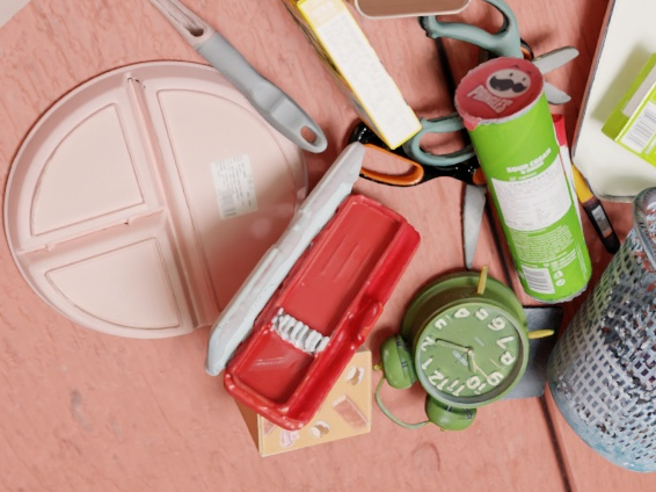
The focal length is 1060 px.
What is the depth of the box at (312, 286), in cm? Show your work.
Edge pixels: (363, 144), (209, 373)
Physical size across the line of sight ≈ 20.9 cm
Size in the image = √((363 − 209)² + (373 − 144)²) = 276 px
Distance from the camera = focal length × physical size / size in the image = 1060 × 20.9 / 276 = 80.3 cm
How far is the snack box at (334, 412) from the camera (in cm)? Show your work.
Edge pixels: (249, 435), (375, 380)
Physical size across the line of sight ≈ 11.3 cm
Size in the image = √((375 − 249)² + (435 − 380)²) = 137 px
Distance from the camera = focal length × physical size / size in the image = 1060 × 11.3 / 137 = 87.4 cm
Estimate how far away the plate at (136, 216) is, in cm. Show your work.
Edge pixels: (226, 81), (52, 308)
Physical size across the line of sight ≈ 22.0 cm
Size in the image = √((226 − 52)² + (308 − 81)²) = 286 px
Distance from the camera = focal length × physical size / size in the image = 1060 × 22.0 / 286 = 81.5 cm
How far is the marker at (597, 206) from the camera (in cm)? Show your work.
Edge pixels: (573, 169), (616, 252)
Physical size across the line of sight ≈ 8.8 cm
Size in the image = √((616 − 573)² + (252 − 169)²) = 93 px
Distance from the camera = focal length × physical size / size in the image = 1060 × 8.8 / 93 = 100.3 cm
